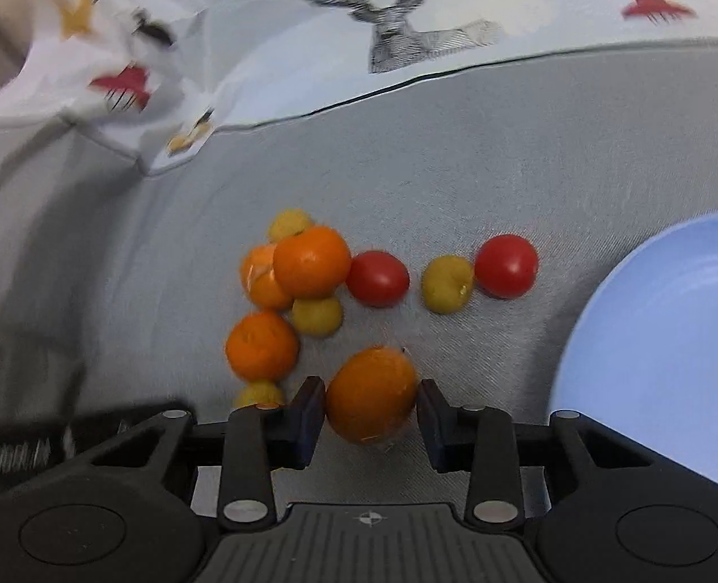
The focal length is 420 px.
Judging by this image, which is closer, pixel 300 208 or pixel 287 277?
pixel 287 277

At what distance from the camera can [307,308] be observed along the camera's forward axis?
0.711 ft

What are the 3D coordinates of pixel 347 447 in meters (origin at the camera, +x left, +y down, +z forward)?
(0.006, 0.074, 0.195)

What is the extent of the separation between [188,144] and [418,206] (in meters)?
0.28

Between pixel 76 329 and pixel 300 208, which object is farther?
pixel 76 329

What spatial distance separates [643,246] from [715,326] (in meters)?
0.05

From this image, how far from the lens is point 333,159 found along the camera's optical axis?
0.29 metres

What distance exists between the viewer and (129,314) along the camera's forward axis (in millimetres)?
300

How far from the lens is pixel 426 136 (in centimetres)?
27.1

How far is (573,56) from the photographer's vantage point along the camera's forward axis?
0.26 meters

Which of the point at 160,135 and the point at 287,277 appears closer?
the point at 287,277

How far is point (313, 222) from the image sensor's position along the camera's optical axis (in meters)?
0.26

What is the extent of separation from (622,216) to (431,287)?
112mm

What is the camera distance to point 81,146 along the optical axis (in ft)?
1.01

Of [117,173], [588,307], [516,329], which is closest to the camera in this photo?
[588,307]

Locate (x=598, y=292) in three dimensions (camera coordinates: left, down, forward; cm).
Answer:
(-9.9, 0.1, 15.6)

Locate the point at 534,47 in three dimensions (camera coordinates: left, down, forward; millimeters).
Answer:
(-137, -191, 274)

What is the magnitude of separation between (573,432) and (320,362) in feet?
0.52

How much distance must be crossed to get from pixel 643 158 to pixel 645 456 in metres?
0.21

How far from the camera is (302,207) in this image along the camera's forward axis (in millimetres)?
282

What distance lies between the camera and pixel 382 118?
0.30 meters

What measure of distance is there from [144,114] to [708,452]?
1.689 feet

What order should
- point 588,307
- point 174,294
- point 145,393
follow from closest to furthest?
point 588,307, point 145,393, point 174,294
